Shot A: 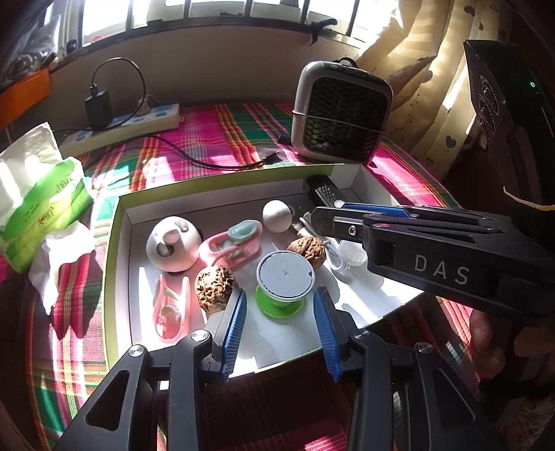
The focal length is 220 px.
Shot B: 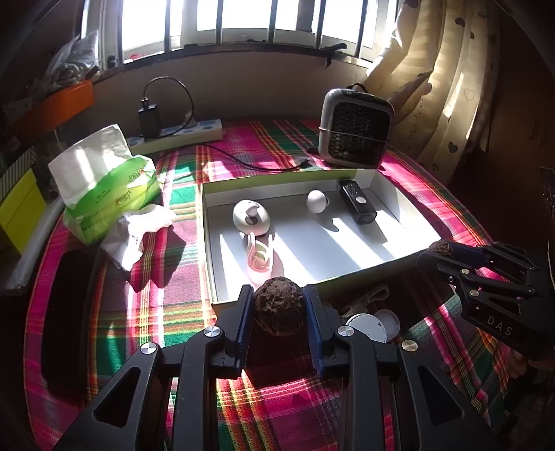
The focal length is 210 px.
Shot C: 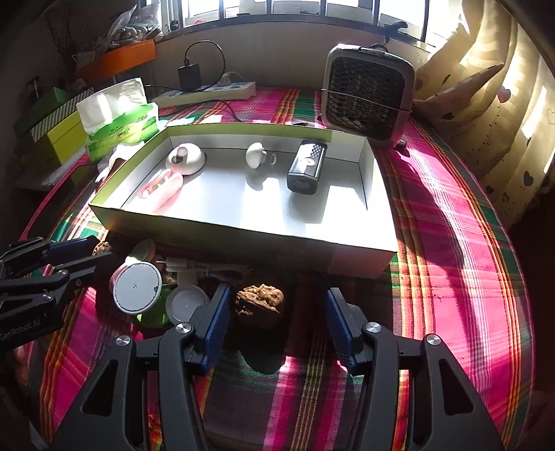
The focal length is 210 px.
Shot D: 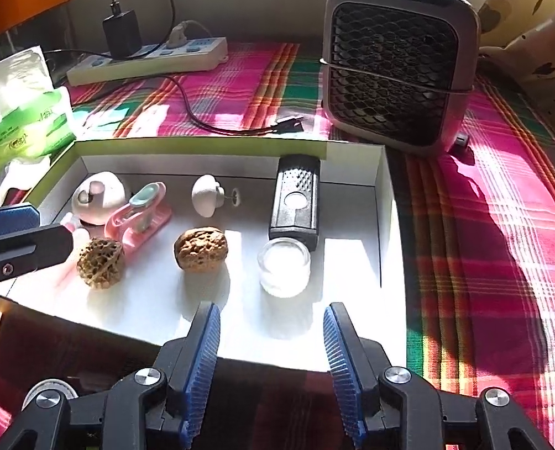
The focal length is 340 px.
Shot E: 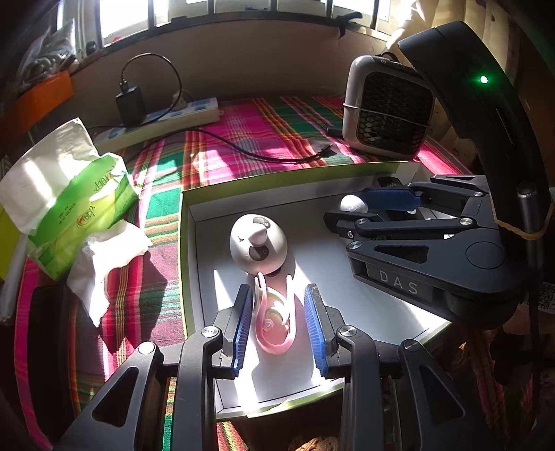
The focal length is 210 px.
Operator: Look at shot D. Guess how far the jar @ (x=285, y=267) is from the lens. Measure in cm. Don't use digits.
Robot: seventeen centimetres
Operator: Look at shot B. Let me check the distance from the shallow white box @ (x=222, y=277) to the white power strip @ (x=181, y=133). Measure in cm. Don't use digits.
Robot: thirty-four centimetres
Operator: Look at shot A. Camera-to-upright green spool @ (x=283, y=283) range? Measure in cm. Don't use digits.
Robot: twelve centimetres
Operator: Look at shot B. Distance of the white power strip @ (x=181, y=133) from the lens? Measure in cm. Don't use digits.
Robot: thirty-six centimetres
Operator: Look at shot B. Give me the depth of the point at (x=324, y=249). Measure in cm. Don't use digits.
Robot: twenty-one centimetres
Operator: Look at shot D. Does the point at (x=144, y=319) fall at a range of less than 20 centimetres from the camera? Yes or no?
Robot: yes
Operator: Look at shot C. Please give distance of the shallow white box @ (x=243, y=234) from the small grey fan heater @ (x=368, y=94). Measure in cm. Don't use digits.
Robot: twenty-three centimetres
